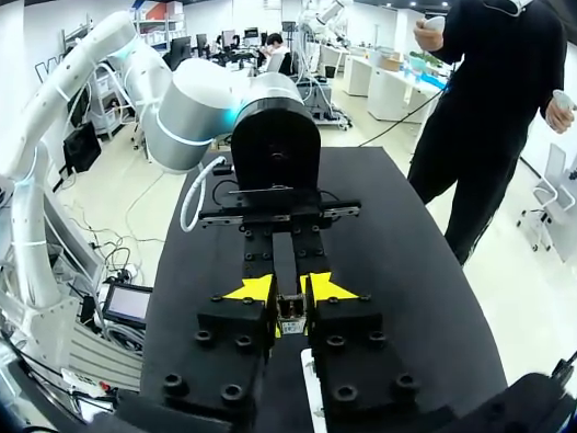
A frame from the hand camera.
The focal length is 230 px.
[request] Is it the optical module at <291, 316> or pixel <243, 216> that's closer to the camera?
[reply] optical module at <291, 316>
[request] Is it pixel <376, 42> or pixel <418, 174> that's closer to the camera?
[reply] pixel <418, 174>
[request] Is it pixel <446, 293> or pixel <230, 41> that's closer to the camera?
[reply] pixel <446, 293>
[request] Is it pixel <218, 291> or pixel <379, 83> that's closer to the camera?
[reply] pixel <218, 291>
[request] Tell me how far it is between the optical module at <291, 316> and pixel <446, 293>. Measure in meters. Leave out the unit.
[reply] 0.431
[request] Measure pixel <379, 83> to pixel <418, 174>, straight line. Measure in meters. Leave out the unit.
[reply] 2.399
